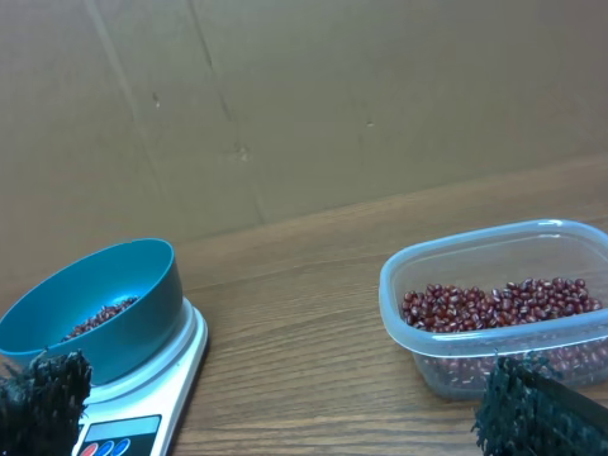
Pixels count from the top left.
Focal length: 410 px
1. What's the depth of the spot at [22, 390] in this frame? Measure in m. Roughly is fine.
0.07 meters.
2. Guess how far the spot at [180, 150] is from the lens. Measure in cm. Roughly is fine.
62 centimeters.
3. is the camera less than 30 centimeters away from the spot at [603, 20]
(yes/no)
No.
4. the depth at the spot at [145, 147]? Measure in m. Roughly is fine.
0.63 meters.
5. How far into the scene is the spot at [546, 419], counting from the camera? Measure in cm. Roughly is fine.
8 centimeters.
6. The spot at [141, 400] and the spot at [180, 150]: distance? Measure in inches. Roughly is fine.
15 inches.
